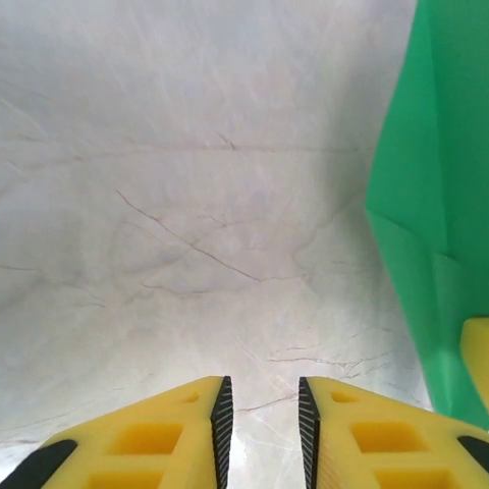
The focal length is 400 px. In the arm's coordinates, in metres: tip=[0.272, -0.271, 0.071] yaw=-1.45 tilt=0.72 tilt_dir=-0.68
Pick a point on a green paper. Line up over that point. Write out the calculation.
Green paper: pixel (479, 203)
Where the gripper would land: (181, 351)
Error right in the image ~ 0.095 m
Error up in the image ~ 0.052 m
Image right, in the arm's axes = (cos(yaw), sin(yaw)) = (cos(-1.45), sin(-1.45)) = (0.121, -0.993)
Image up, in the arm's axes = (-sin(yaw), cos(yaw)) = (0.993, 0.121)
Move = error right * image right + error up * image up = 0.095 * (0.121, -0.993) + 0.052 * (0.993, 0.121) = (0.063, -0.088) m
New position = tip + move = (0.272, -0.271) + (0.063, -0.088) = (0.335, -0.359) m
Distance to move = sqrt(0.063**2 + (-0.088)**2) = 0.108 m
Lined up before the move (within 0.02 m)? 0.108 >= 0.02, so no
